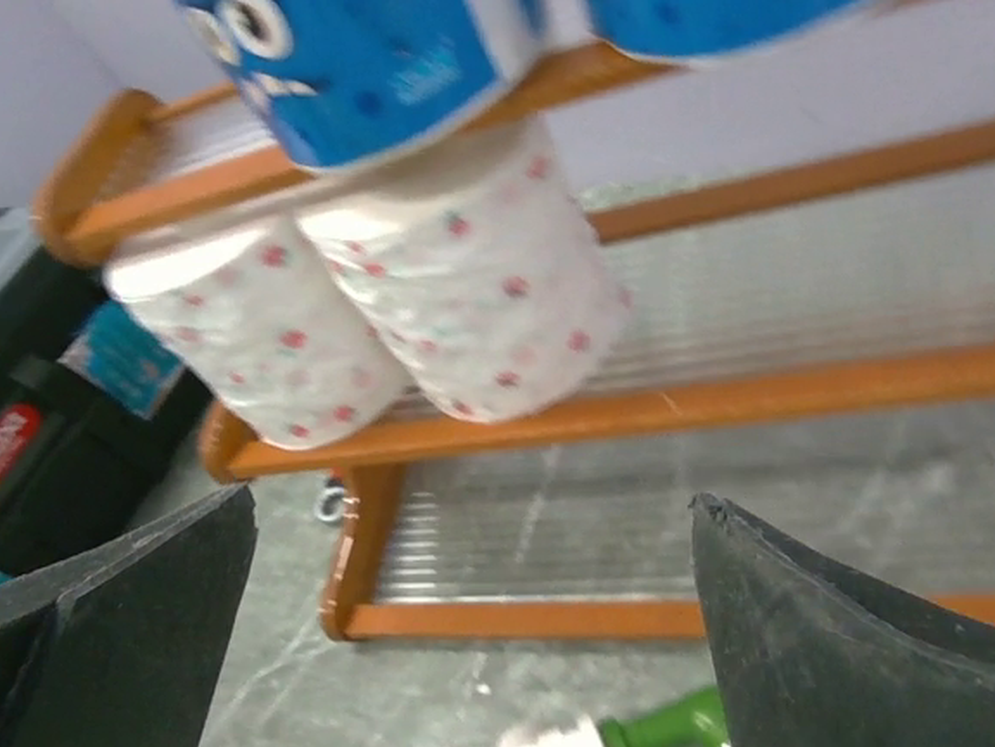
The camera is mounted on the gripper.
Would moving the gripper 34cm in its pointing direction leave it still before the white paper towel roll at (458, 246)?
1: No
2: Yes
-> 1
State the lateral offset of the white paper towel roll at (458, 246) with respect to the gripper tips. In cm, please.
-> Left by 0.8cm
